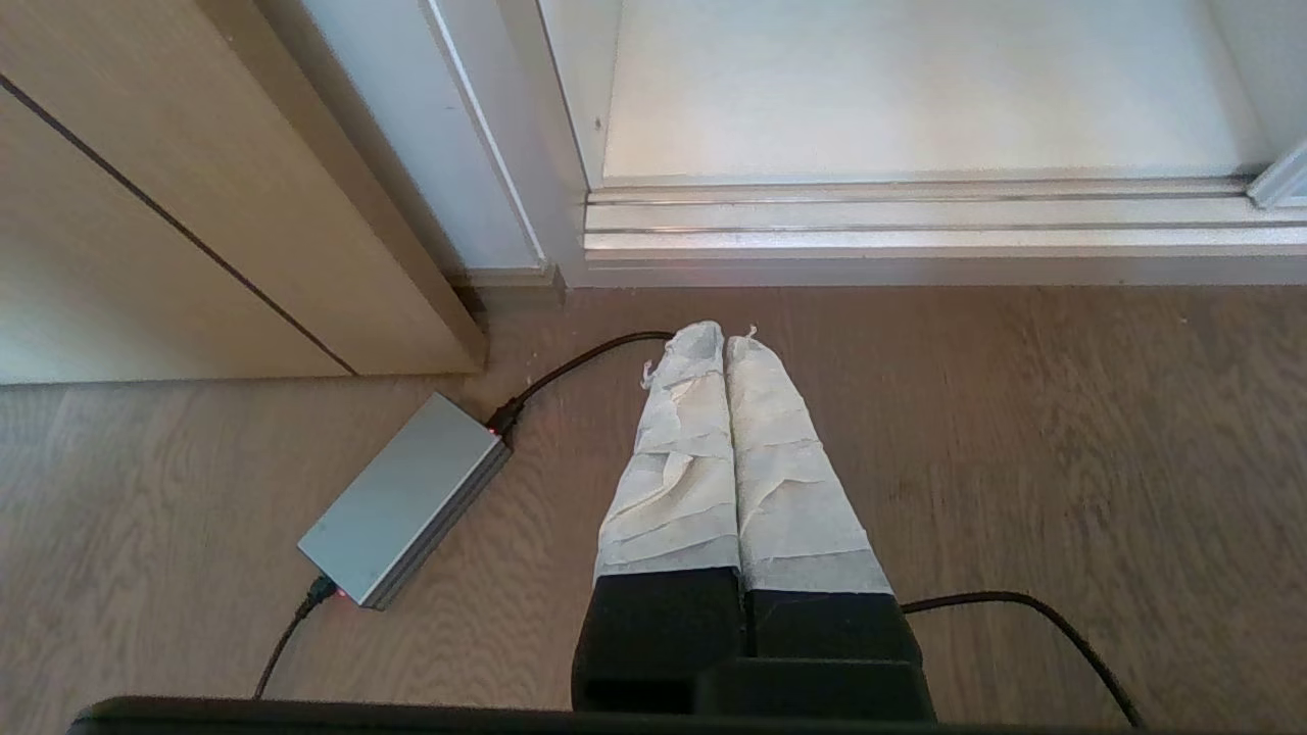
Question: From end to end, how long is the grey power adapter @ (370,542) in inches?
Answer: around 8.1 inches

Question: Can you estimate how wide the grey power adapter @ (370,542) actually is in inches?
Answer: around 4.3 inches

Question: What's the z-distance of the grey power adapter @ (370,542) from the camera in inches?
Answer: around 25.9 inches

